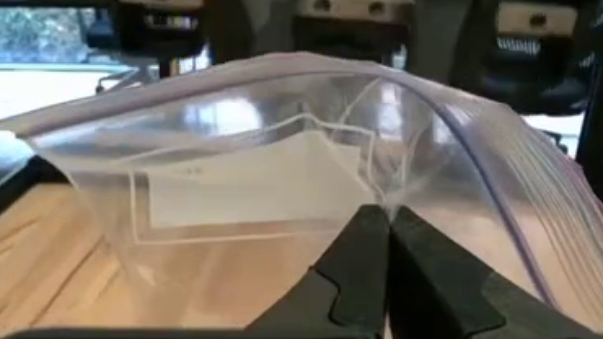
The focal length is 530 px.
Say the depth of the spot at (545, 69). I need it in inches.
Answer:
around 7.5 inches
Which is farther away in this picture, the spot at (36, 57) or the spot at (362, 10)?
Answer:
the spot at (36, 57)
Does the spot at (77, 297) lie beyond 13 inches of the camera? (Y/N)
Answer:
Y
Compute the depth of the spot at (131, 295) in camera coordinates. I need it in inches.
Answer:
around 20.8 inches
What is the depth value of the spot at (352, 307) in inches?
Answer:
around 2.5 inches
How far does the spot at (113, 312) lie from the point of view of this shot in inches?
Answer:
around 20.0 inches
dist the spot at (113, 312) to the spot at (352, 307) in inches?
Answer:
around 19.4 inches
